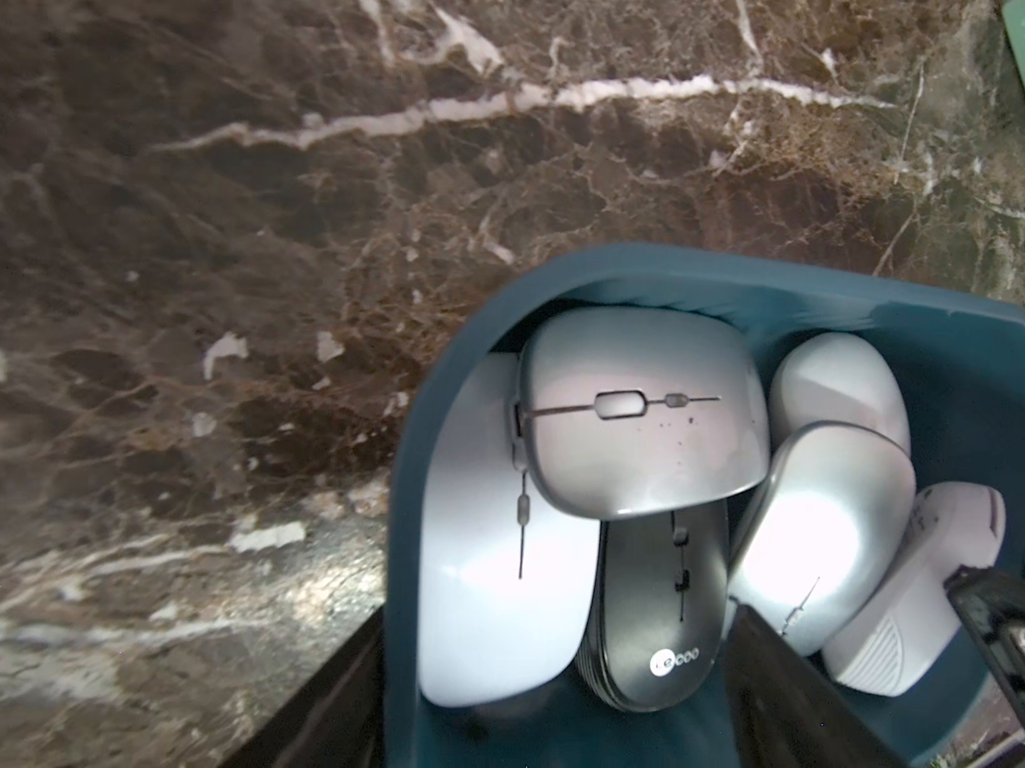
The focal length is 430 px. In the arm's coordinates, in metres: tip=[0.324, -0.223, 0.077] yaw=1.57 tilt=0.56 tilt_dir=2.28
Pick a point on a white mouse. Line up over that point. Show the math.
White mouse: at (505, 587)
Going straight down, the gripper lands at: (533, 578)
Error right in the picture ≈ -0.007 m
Error up in the picture ≈ 0.000 m
Picture right, in the arm's axes = (cos(yaw), sin(yaw)) = (cos(1.57), sin(1.57)) = (0.001, 1.000)
Picture up, in the arm's axes = (-sin(yaw), cos(yaw)) = (-1.000, 0.001)
Move = error right * picture right + error up * picture up = -0.007 * (0.001, 1.000) + 0.000 * (-1.000, 0.001) = (0.000, -0.007) m
Goal = tip + move = (0.324, -0.223) + (0.000, -0.007) = (0.324, -0.230) m
Length of the move = sqrt(0.000^2 + (-0.007)^2) = 0.007 m
Lined up before the move (within 0.02 m)? 0.007 < 0.02, so yes
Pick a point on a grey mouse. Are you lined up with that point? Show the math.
Grey mouse: at (642, 411)
Going straight down, the gripper lands at: (533, 578)
Error right in the picture ≈ 0.028 m
Error up in the picture ≈ 0.041 m
Picture right, in the arm's axes = (cos(yaw), sin(yaw)) = (cos(1.57), sin(1.57)) = (0.001, 1.000)
Picture up, in the arm's axes = (-sin(yaw), cos(yaw)) = (-1.000, 0.001)
Move = error right * picture right + error up * picture up = 0.028 * (0.001, 1.000) + 0.041 * (-1.000, 0.001) = (-0.041, 0.028) m
Goal = tip + move = (0.324, -0.223) + (-0.041, 0.028) = (0.283, -0.195) m
Length of the move = sqrt((-0.041)^2 + 0.028^2) = 0.050 m
Lined up (within 0.02 m)? 0.050 >= 0.02, so no
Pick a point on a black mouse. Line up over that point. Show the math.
Black mouse: at (651, 644)
Going straight down, the gripper lands at: (533, 578)
Error right in the picture ≈ 0.040 m
Error up in the picture ≈ -0.031 m
Picture right, in the arm's axes = (cos(yaw), sin(yaw)) = (cos(1.57), sin(1.57)) = (0.001, 1.000)
Picture up, in the arm's axes = (-sin(yaw), cos(yaw)) = (-1.000, 0.001)
Move = error right * picture right + error up * picture up = 0.040 * (0.001, 1.000) + (-0.031) * (-1.000, 0.001) = (0.031, 0.040) m
Goal = tip + move = (0.324, -0.223) + (0.031, 0.040) = (0.355, -0.183) m
Length of the move = sqrt(0.031^2 + 0.040^2) = 0.051 m
Lined up before the move (within 0.02 m)? 0.051 >= 0.02, so no
